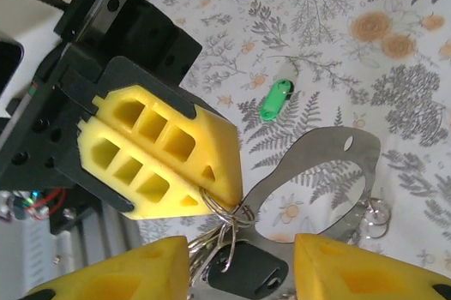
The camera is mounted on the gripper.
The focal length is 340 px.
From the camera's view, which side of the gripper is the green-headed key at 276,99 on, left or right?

Right.

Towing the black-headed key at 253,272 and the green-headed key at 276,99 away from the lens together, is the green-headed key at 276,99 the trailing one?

No.

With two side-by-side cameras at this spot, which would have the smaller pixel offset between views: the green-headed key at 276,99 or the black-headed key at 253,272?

The green-headed key.

